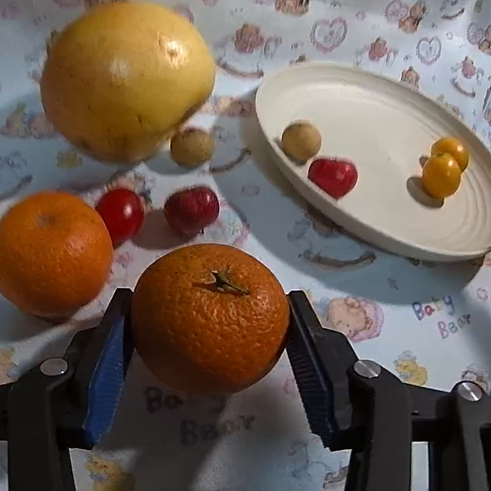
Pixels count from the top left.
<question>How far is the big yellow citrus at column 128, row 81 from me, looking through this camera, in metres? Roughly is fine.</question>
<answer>Approx. 0.15 m</answer>
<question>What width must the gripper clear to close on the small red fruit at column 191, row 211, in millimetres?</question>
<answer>Approx. 26 mm</answer>
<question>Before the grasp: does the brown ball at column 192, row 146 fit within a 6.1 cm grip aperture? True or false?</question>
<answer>True</answer>
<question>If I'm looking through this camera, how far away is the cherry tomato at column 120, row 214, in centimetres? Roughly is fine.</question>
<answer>Approx. 16 cm</answer>
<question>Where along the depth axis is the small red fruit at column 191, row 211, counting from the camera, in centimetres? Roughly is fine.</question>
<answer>Approx. 16 cm</answer>
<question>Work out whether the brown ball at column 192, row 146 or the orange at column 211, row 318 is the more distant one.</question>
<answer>The brown ball</answer>
